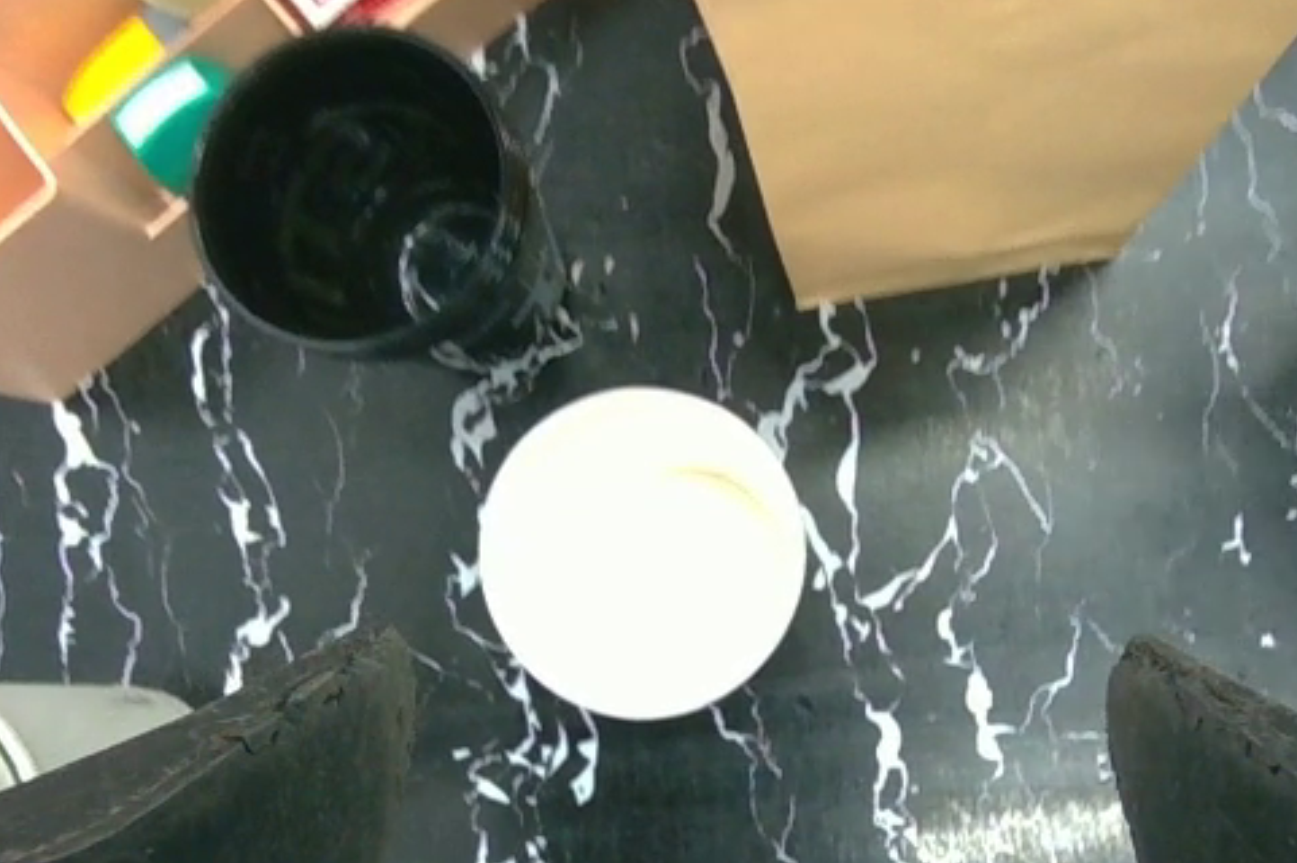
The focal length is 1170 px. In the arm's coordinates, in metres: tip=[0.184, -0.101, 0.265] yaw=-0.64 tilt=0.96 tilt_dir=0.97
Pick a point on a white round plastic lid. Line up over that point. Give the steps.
White round plastic lid: pixel (640, 516)
Going straight down, the gripper lands at: (815, 630)
Offset right in the image ≈ -0.057 m
Offset up in the image ≈ 0.038 m
Image right, in the arm's axes = (cos(yaw), sin(yaw)) = (cos(-0.64), sin(-0.64)) = (0.802, -0.597)
Image up, in the arm's axes = (-sin(yaw), cos(yaw)) = (0.597, 0.802)
Move = offset right × image right + offset up × image up = -0.057 × (0.802, -0.597) + 0.038 × (0.597, 0.802) = (-0.023, 0.065) m
Goal = tip + move = (0.184, -0.101) + (-0.023, 0.065) = (0.161, -0.036) m
Distance to move = √((-0.023)² + 0.065²) = 0.069 m
Lined up before the move (within 0.02 m)? 0.069 ≥ 0.02, so no
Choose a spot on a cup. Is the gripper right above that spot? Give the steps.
Cup: pixel (370, 227)
Going straight down, the gripper lands at: (815, 630)
Offset right in the image ≈ -0.143 m
Offset up in the image ≈ 0.132 m
Image right, in the arm's axes = (cos(yaw), sin(yaw)) = (cos(-0.64), sin(-0.64)) = (0.802, -0.597)
Image up, in the arm's axes = (-sin(yaw), cos(yaw)) = (0.597, 0.802)
Move = offset right × image right + offset up × image up = -0.143 × (0.802, -0.597) + 0.132 × (0.597, 0.802) = (-0.036, 0.191) m
Goal = tip + move = (0.184, -0.101) + (-0.036, 0.191) = (0.148, 0.090) m
Distance to move = √((-0.036)² + 0.191²) = 0.194 m
Lined up (within 0.02 m)? 0.194 ≥ 0.02, so no
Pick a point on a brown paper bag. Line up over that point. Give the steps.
Brown paper bag: pixel (999, 25)
Going straight down, the gripper lands at: (815, 630)
Offset right in the image ≈ 0.041 m
Offset up in the image ≈ 0.113 m
Image right, in the arm's axes = (cos(yaw), sin(yaw)) = (cos(-0.64), sin(-0.64)) = (0.802, -0.597)
Image up, in the arm's axes = (-sin(yaw), cos(yaw)) = (0.597, 0.802)
Move = offset right × image right + offset up × image up = 0.041 × (0.802, -0.597) + 0.113 × (0.597, 0.802) = (0.100, 0.066) m
Goal = tip + move = (0.184, -0.101) + (0.100, 0.066) = (0.284, -0.035) m
Distance to move = √(0.100² + 0.066²) = 0.120 m
Lined up before the move (within 0.02 m)? 0.120 ≥ 0.02, so no
